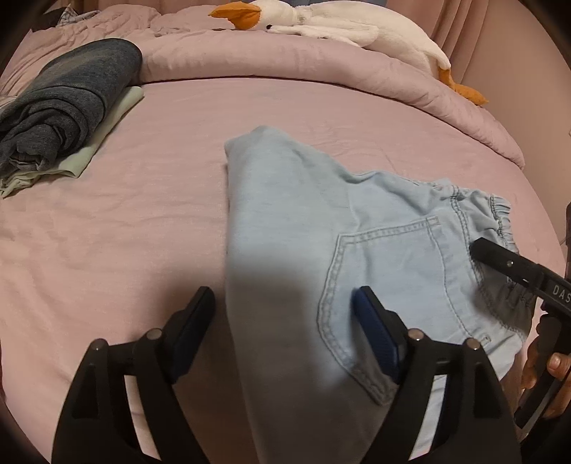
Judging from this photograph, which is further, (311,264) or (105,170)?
(105,170)

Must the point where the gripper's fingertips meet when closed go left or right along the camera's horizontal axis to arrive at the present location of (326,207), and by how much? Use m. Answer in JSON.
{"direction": "right", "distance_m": 0.025}

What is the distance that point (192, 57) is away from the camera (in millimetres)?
231

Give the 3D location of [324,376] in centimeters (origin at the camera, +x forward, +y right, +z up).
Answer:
(8.6, 1.9, -6.8)

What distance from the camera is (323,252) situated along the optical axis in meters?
0.117

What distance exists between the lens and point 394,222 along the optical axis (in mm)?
140

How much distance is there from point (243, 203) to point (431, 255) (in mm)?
134

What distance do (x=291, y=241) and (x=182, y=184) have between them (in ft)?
0.328

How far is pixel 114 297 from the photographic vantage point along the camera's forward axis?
9.9 cm

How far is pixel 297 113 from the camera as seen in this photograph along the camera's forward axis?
23.5cm

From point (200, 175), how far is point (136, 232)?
2.64 inches

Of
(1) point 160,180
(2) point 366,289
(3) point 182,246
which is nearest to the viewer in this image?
(2) point 366,289

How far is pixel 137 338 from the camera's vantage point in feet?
0.297

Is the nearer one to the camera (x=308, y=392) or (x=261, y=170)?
(x=308, y=392)

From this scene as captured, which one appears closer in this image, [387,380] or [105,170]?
[387,380]

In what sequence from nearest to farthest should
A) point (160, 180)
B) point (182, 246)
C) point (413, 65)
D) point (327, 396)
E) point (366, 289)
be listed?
point (327, 396) < point (366, 289) < point (182, 246) < point (160, 180) < point (413, 65)

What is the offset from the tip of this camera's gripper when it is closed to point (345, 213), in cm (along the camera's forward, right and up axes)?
(0.7, 3.9, 4.7)

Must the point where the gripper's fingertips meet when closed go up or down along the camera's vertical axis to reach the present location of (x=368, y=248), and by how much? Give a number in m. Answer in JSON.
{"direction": "up", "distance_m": 0.025}

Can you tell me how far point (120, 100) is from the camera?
0.600 feet

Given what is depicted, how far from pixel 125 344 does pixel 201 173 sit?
13.6 centimetres

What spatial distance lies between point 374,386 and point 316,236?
8.9cm

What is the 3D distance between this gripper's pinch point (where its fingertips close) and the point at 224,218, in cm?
6.1

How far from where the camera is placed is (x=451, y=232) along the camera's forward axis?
0.142 m

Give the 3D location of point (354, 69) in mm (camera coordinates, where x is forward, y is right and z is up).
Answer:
(292, 122, 285)

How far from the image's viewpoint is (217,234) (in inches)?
5.35

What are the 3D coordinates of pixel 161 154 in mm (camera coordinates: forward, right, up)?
(168, -112, 71)

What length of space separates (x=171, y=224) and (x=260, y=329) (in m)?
0.091
